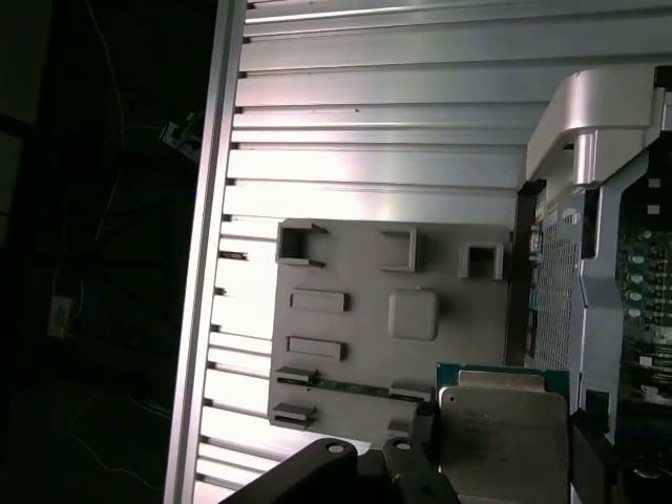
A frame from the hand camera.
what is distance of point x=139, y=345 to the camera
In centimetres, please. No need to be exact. Around 142 cm.
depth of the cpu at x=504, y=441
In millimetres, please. It's roughly 151 mm from the lens.
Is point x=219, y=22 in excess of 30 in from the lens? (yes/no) No.
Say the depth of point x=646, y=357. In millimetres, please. Looks like 318 mm.
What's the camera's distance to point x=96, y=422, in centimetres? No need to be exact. The depth is 144 cm.
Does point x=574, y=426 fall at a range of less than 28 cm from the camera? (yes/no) Yes.
